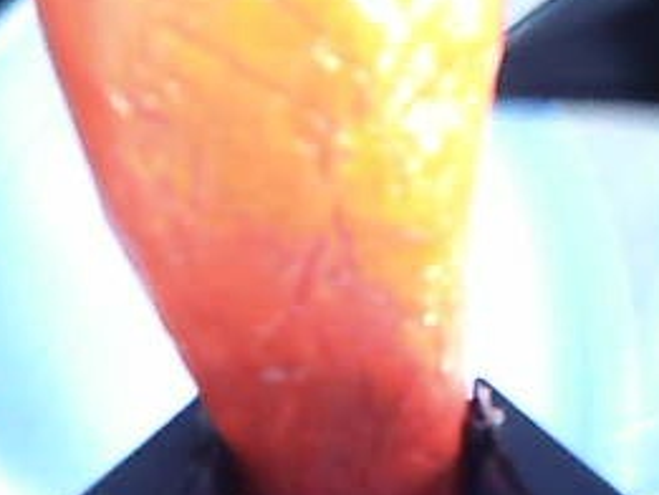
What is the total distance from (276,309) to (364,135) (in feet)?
0.057

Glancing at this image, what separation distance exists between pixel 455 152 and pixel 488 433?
0.095 ft

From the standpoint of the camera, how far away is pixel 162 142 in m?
0.085

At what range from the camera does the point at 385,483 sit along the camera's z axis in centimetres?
10.5

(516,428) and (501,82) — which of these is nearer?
(516,428)

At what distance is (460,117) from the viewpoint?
90mm

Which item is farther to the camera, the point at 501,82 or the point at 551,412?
the point at 551,412

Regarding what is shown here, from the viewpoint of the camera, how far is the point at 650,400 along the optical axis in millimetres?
435

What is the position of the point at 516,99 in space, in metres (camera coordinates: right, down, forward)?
(0.044, -0.035, 0.265)

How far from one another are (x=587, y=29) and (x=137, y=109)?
7.53 inches

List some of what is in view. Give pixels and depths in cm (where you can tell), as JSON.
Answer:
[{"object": "carrot", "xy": [284, 109], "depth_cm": 8.2}, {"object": "pale plate", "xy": [6, 415]}]

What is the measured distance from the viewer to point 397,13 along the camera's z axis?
81 millimetres

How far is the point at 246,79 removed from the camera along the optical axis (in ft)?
0.266

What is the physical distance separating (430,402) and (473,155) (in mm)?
23

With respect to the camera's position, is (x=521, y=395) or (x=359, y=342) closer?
(x=359, y=342)

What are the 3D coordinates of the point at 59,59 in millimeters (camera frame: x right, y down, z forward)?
(-21, -14, 87)

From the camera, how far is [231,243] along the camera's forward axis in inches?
3.52

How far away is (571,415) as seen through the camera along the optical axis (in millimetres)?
413
